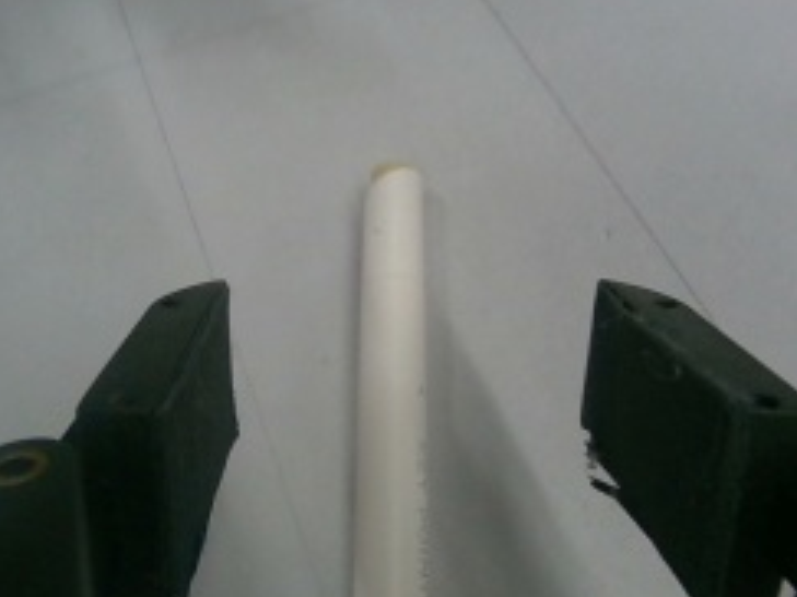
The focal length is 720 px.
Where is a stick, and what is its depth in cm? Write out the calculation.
Pixel: (391, 431)
Endpoints: (355, 426), (424, 426)
Apparent size = 424 - 355 = 69 px
Actual size: about 1.2 cm
Depth = focal length * actual size / apparent size = 720 * 1.2 / 69 = 12.5 cm
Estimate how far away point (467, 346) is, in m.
0.144
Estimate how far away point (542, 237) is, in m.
0.154
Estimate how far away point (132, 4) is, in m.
0.193
